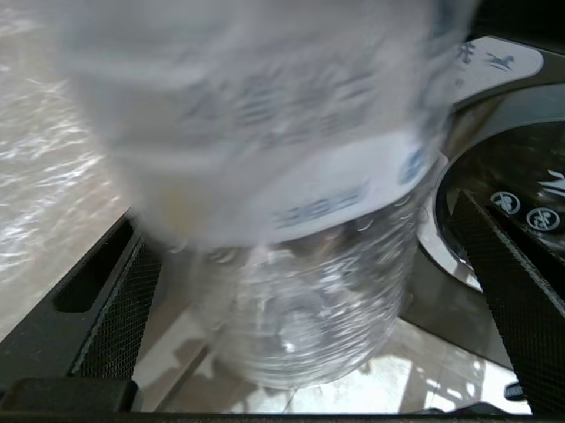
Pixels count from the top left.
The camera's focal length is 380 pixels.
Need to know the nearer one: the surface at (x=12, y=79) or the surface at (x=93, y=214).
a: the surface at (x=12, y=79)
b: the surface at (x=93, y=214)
b
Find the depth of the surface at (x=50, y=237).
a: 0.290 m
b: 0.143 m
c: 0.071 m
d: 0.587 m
a
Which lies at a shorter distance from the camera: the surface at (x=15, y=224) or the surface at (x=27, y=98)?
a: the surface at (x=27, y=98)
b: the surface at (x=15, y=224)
b
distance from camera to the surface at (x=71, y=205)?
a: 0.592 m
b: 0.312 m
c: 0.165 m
b
